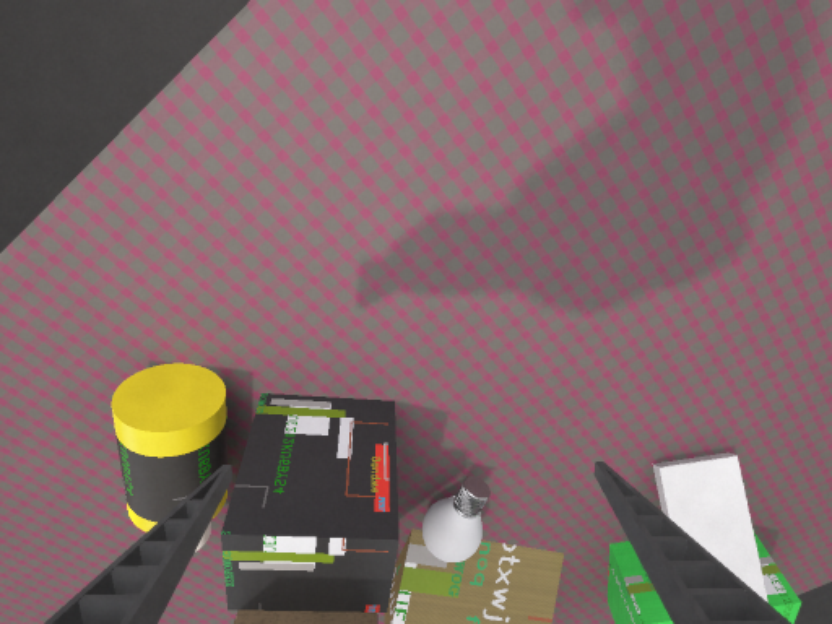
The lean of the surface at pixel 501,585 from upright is 54 deg.
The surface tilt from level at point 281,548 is 0 deg.
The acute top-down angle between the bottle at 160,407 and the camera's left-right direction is 81 deg.
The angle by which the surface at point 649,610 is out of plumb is 0 deg.
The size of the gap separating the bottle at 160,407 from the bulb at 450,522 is 11.3 centimeters.
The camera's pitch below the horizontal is 58 deg.
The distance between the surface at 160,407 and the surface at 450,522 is 16.9 centimeters.
